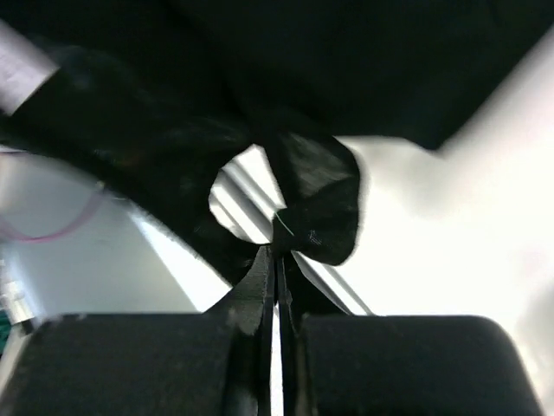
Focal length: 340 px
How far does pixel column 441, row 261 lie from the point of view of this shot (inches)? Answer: 9.8 in
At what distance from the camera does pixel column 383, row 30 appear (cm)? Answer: 21.3 cm
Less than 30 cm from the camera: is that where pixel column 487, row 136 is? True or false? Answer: true
